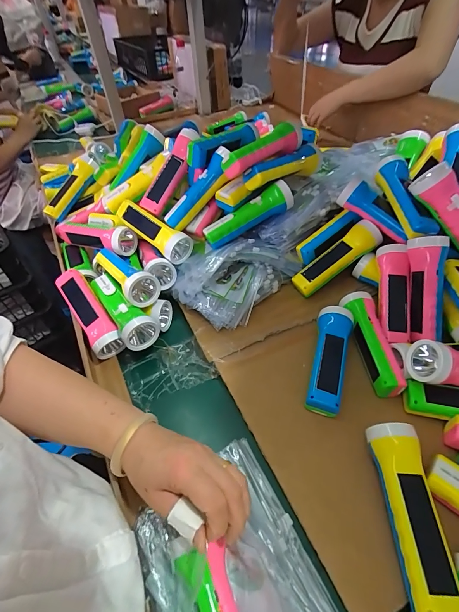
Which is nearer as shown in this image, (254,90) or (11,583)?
(11,583)

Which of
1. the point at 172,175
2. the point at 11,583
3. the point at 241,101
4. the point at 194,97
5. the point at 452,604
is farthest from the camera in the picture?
the point at 241,101

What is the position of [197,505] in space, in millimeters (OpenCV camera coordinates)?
(-26, 166, 252)

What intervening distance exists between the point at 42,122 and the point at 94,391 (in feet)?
4.112

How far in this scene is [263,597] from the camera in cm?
28.7

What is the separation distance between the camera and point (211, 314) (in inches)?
19.81

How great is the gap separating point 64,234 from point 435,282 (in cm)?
66.5

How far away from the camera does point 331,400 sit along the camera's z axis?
1.270ft

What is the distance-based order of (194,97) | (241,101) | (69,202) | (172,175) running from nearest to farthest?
(172,175) < (69,202) < (194,97) < (241,101)

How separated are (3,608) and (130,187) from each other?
1.965 feet

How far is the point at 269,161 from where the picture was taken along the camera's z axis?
0.506m

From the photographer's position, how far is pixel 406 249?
472mm

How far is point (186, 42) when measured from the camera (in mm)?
1164

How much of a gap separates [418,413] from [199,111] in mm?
1294

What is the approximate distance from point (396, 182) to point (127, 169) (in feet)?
1.810

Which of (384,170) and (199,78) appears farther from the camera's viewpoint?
(199,78)

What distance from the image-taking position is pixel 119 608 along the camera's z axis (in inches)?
9.74

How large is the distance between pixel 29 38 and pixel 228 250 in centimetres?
246.0

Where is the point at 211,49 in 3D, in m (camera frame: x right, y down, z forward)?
(-0.068, -0.973, 1.147)

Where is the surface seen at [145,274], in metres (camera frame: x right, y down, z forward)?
(-0.131, -0.049, 0.472)

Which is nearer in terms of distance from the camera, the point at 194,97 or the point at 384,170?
the point at 384,170

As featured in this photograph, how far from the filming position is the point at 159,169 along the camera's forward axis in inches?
23.40

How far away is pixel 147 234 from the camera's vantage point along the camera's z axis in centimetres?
55.3
